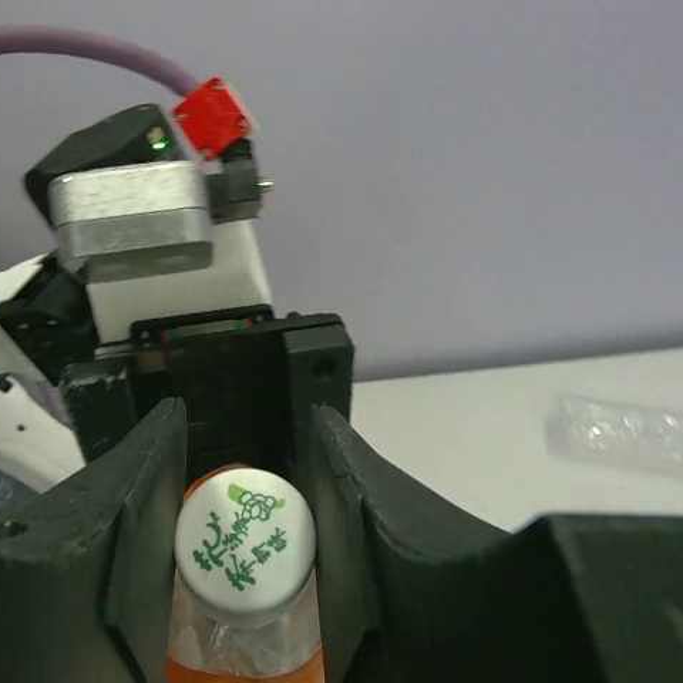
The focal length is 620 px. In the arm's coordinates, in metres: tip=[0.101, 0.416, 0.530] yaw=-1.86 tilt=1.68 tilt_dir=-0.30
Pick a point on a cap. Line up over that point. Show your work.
Cap: at (244, 530)
Going straight down, the gripper lands: below the picture
Offset right in the picture ≈ 0.000 m
Offset up in the picture ≈ -0.032 m (measured in the arm's xy plane; from this camera angle, the point appears above the landing spot)
Picture right, in the arm's axes = (cos(yaw), sin(yaw)) = (cos(-1.86), sin(-1.86)) = (-0.285, -0.958)
Picture up, in the arm's axes = (-sin(yaw), cos(yaw)) = (0.958, -0.285)
Move = offset right · picture right + offset up · picture up = 0.000 · (-0.285, -0.958) + (-0.032) · (0.958, -0.285) = (-0.031, 0.009) m
New position = tip + move = (0.101, 0.416) + (-0.031, 0.009) = (0.070, 0.425) m
Distance to move = √((-0.031)² + 0.009²) = 0.032 m
Already lined up (within 0.02 m)? 0.032 ≥ 0.02, so no
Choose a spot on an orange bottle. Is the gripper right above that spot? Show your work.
Orange bottle: at (244, 604)
Going straight down, the gripper lands: below the picture
Offset right in the picture ≈ 0.000 m
Offset up in the picture ≈ -0.045 m (measured in the arm's xy plane; from this camera angle, the point appears above the landing spot)
Picture right, in the arm's axes = (cos(yaw), sin(yaw)) = (cos(-1.86), sin(-1.86)) = (-0.285, -0.958)
Picture up, in the arm's axes = (-sin(yaw), cos(yaw)) = (0.958, -0.285)
Move = offset right · picture right + offset up · picture up = 0.000 · (-0.285, -0.958) + (-0.045) · (0.958, -0.285) = (-0.043, 0.013) m
New position = tip + move = (0.101, 0.416) + (-0.043, 0.013) = (0.058, 0.429) m
Distance to move = √((-0.043)² + 0.013²) = 0.045 m
Lined up (within 0.02 m)? 0.045 ≥ 0.02, so no
